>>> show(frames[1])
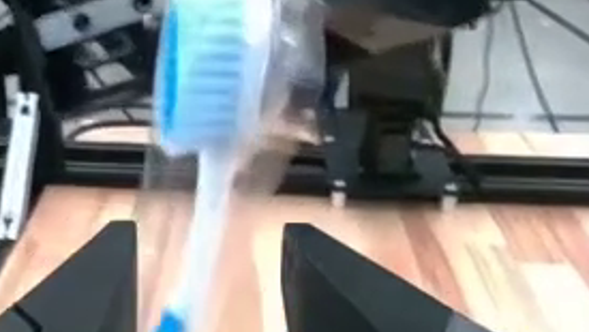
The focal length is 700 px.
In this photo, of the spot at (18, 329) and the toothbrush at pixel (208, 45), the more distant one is the toothbrush at pixel (208, 45).
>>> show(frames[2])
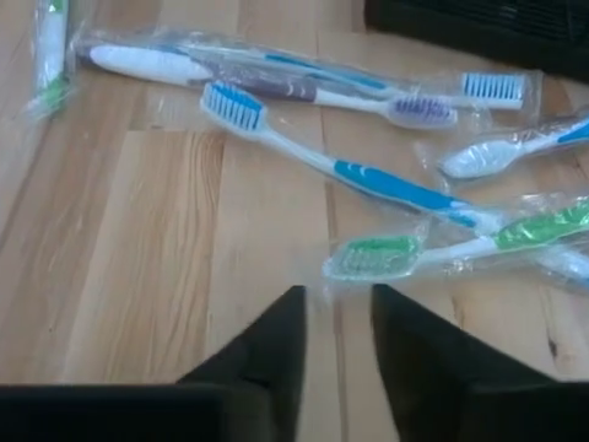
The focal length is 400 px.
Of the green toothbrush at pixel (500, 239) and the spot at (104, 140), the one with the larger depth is the spot at (104, 140).
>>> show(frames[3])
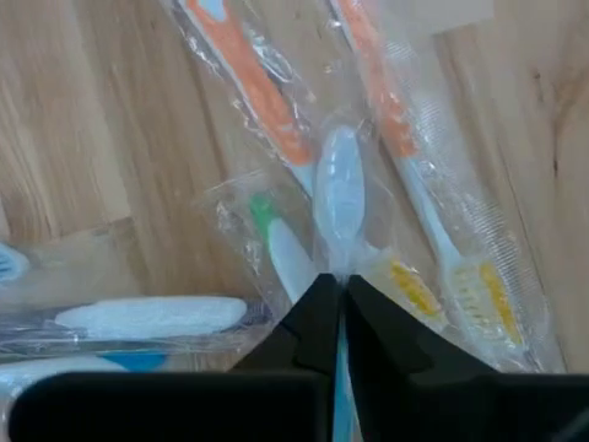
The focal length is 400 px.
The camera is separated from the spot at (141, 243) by 5.3 inches.
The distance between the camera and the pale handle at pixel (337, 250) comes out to 4.9 inches.
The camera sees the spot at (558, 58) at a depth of 4.8 inches.
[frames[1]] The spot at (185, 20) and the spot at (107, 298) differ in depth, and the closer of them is the spot at (107, 298).
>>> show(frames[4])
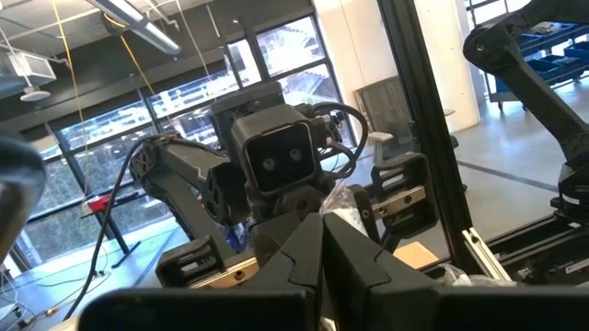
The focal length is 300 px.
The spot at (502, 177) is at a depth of 101.8 inches.
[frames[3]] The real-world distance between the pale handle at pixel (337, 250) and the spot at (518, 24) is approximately 3.6 inches.
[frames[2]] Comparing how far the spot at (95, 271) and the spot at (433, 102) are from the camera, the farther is the spot at (433, 102).
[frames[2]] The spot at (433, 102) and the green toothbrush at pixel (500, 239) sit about 2.9 inches from each other.
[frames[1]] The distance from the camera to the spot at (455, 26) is 7.1 inches.
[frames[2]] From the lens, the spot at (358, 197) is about 6.7 inches away.
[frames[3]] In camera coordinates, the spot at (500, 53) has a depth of 4.8 inches.
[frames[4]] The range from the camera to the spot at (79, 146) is 171.3 inches.
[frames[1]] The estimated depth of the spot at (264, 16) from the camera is 4.0 inches.
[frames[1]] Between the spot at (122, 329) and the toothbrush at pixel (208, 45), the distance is 1.6 inches.
